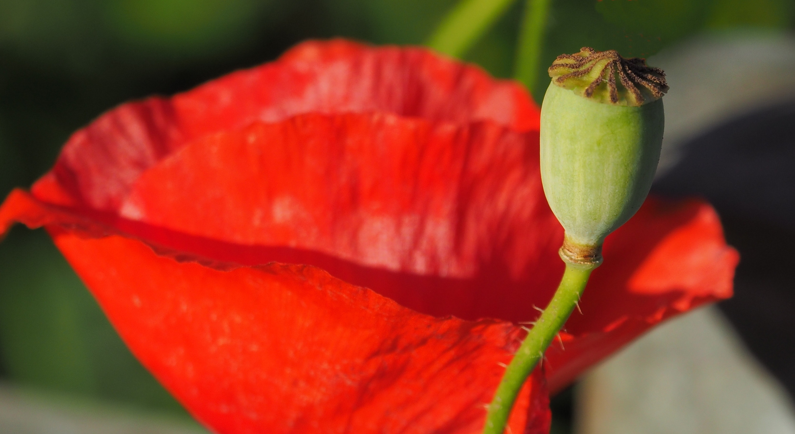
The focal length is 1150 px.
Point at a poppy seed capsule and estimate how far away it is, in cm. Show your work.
Position in the image: (599, 145)
Endpoints: (584, 265), (612, 50)
Apparent span = sqrt((612 - 584)**2 + (265 - 50)**2) = 217 px
Real span ~ 1.8 cm
Depth = focal length * real span / apparent span = 1150 * 1.8 / 217 = 9.5 cm
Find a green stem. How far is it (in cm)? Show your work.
Position in the image: (536, 345)
Endpoints: (483, 432), (584, 265)
Apparent span = sqrt((584 - 483)**2 + (432 - 265)**2) = 195 px
Real span ~ 1.7 cm
Depth = focal length * real span / apparent span = 1150 * 1.7 / 195 = 10.0 cm
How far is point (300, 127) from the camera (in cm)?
12.6
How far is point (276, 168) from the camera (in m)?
0.128
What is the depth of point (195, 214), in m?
0.130
